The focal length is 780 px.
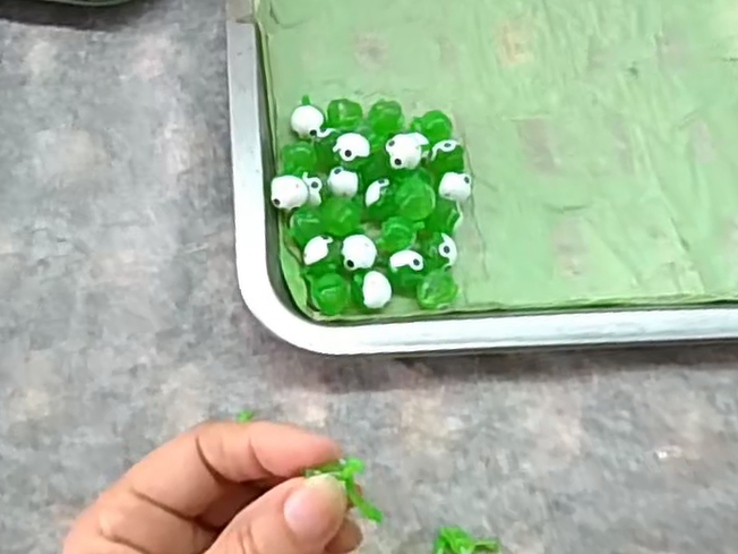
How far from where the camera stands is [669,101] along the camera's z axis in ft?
1.254

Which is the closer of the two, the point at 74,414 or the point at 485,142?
the point at 74,414

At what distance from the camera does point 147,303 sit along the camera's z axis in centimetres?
30.8

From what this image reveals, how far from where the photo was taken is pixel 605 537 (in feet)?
1.009

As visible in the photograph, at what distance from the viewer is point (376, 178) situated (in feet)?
1.086

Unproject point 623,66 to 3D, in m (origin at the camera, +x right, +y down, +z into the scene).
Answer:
(0.118, -0.102, 0.386)

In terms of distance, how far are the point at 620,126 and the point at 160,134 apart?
21.0 cm

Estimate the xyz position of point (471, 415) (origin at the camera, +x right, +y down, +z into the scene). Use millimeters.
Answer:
(36, 50, 315)

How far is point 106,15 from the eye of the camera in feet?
1.172

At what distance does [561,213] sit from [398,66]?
0.327 feet

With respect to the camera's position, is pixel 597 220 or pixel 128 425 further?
pixel 597 220

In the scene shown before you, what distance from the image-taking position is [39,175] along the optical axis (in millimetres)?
321

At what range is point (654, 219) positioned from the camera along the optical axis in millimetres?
357

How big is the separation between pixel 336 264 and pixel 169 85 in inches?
4.63

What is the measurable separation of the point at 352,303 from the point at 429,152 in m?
0.076

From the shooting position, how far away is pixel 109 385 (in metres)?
0.296

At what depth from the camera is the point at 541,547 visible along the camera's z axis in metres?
0.303

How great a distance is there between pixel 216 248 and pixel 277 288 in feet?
0.123

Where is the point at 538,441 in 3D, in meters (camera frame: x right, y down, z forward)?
(0.060, 0.059, 0.316)

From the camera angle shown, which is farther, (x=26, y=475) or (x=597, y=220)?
(x=597, y=220)

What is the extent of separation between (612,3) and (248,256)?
9.13 inches
